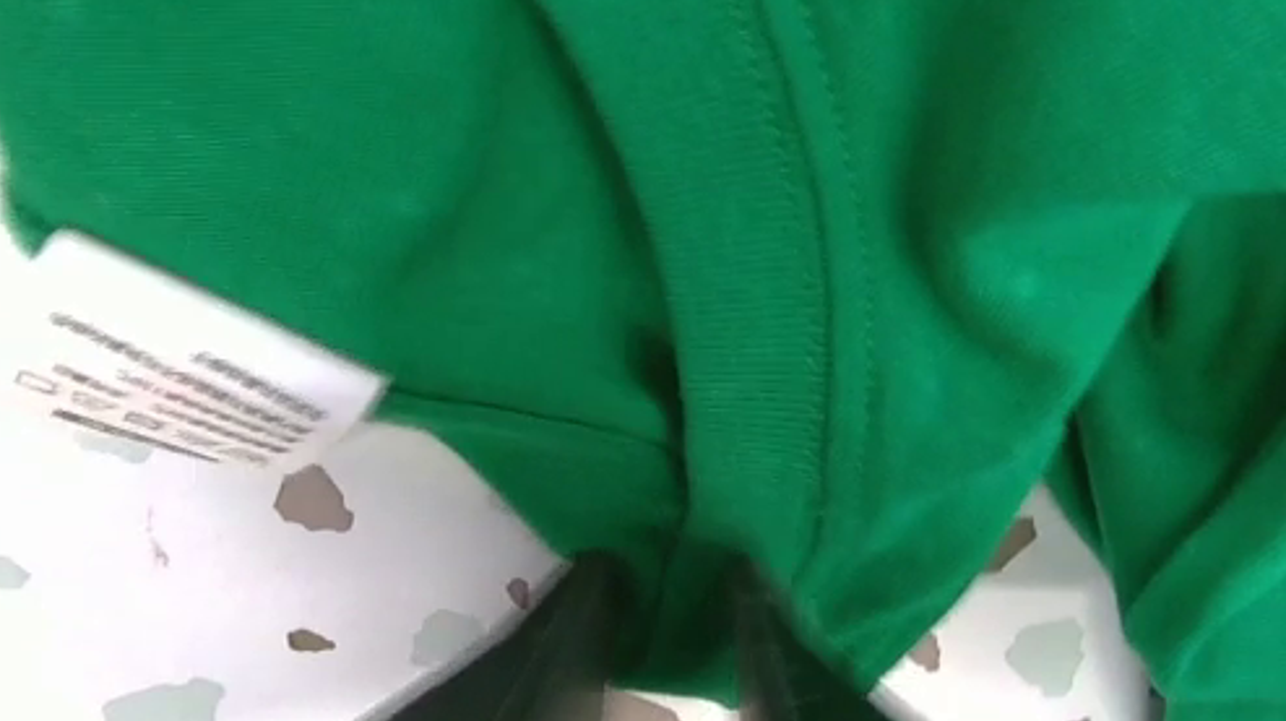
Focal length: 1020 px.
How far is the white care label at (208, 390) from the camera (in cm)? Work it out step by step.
Actual size ≈ 3.5 cm
Opposite edges: (36, 312), (330, 446)
Size in pixels = sqrt((330 - 36)^2 + (446 - 312)^2) = 323 px
Depth = focal length * actual size / size in pixels = 1020 * 3.5 / 323 = 11.1 cm
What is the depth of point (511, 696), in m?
0.092
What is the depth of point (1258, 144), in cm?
7.9
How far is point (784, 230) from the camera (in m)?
0.106
